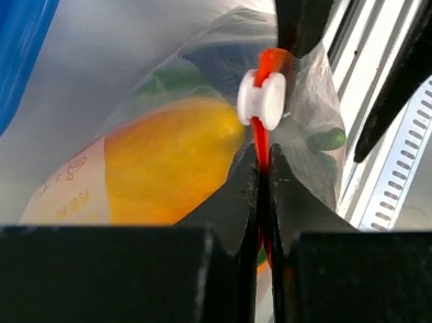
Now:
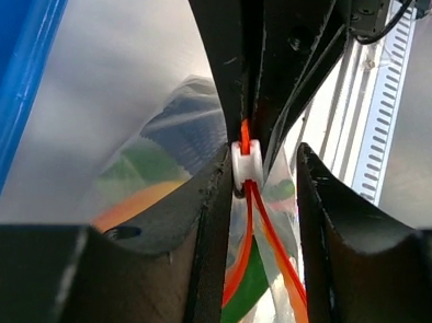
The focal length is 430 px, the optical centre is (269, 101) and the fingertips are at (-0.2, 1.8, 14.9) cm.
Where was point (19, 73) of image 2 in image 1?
out of view
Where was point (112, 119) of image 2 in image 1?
[149, 35]
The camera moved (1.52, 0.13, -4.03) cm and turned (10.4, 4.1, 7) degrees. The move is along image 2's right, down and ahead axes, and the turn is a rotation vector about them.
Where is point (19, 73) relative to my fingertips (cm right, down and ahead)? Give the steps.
Match in image 1: out of view, so can't triangulate
Estimated depth ≈ 24.6 cm
Right of the camera ≈ -14.5 cm
Down from the camera ≈ -1.6 cm
Offset = (right, down, depth) - fingertips = (-14.5, -1.6, 24.6) - (-0.2, 1.8, 14.9) = (-14.3, -3.4, 9.7) cm
Is that point where the fingertips would close? no
